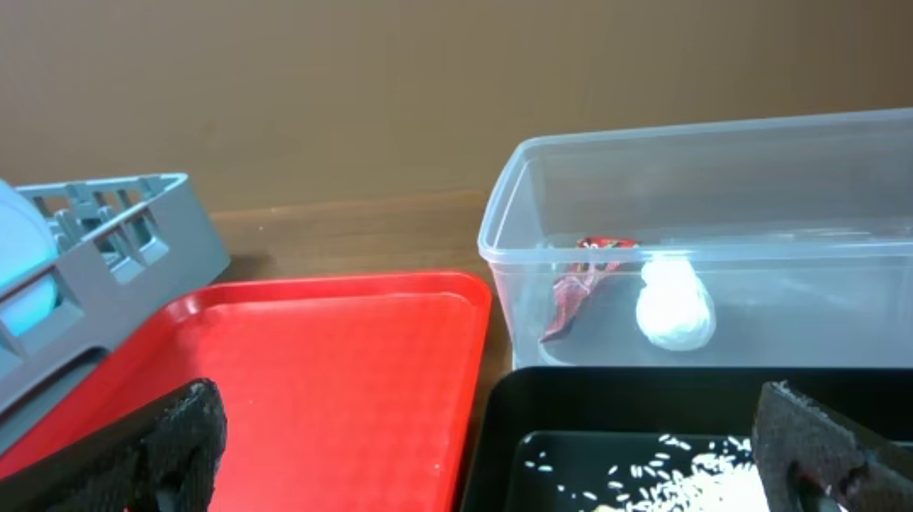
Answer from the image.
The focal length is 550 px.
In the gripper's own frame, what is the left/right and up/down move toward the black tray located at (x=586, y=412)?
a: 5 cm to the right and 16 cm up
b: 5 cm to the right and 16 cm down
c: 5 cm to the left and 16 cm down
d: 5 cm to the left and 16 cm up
b: 5 cm to the right and 16 cm down

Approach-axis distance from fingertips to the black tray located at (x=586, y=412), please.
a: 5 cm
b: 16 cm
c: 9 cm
b: 16 cm

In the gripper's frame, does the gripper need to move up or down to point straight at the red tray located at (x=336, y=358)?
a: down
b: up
a: down

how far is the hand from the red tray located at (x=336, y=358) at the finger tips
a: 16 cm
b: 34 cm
b: 34 cm

